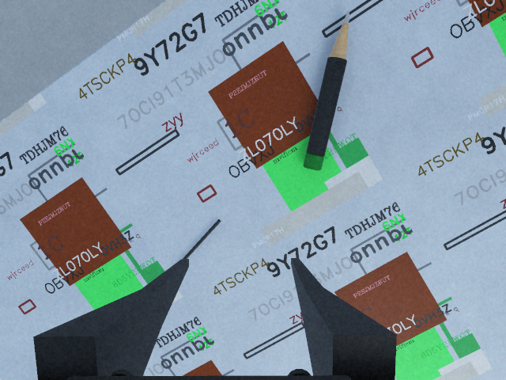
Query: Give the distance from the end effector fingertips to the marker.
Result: My estimate: 202 millimetres.
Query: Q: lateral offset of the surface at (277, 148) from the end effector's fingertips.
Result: Probably 27 millimetres to the right.
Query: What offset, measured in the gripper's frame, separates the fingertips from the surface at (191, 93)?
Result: 58 millimetres to the left, 108 millimetres up and 183 millimetres forward, gripper frame.
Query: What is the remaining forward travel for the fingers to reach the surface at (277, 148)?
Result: Around 183 millimetres forward.
